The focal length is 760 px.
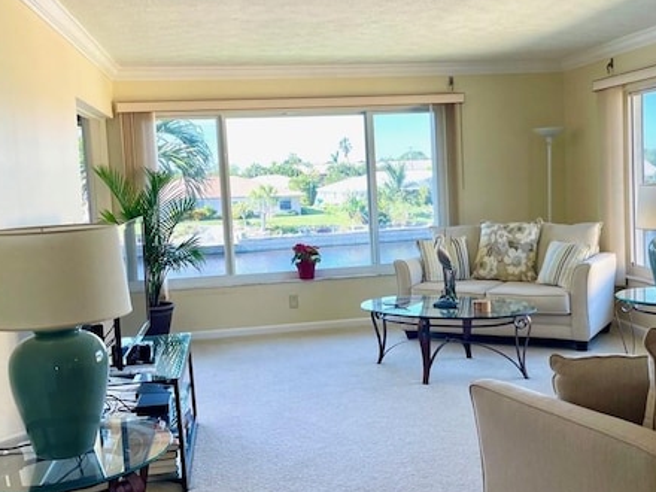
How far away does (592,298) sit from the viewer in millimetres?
5431

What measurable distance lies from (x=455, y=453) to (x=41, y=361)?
2.06m

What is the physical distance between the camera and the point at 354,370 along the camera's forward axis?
208 inches

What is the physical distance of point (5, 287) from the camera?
7.15 ft

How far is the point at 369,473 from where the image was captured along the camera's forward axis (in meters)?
3.40

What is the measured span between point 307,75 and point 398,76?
82cm

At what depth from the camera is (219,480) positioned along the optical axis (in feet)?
11.3

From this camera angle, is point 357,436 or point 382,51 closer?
point 357,436

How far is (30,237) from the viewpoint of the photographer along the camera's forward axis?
85.5 inches

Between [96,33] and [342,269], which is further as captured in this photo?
[342,269]

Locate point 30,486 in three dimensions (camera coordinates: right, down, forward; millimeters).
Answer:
(-798, 649, 2074)

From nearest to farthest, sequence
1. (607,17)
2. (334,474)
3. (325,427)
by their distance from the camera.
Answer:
(334,474) < (325,427) < (607,17)

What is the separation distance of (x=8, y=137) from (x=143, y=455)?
1599mm

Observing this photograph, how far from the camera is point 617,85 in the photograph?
5.96 metres

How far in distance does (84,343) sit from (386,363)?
3.39m

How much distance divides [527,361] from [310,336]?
6.66ft

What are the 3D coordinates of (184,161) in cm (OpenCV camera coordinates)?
(-126, -74, 682)

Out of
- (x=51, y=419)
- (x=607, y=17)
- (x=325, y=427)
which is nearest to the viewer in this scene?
(x=51, y=419)

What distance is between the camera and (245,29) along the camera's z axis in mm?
5001

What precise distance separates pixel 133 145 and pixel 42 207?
2.96m

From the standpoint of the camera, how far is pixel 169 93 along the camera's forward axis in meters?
6.63

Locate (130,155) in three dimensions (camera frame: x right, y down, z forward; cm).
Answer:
(-165, -75, 655)
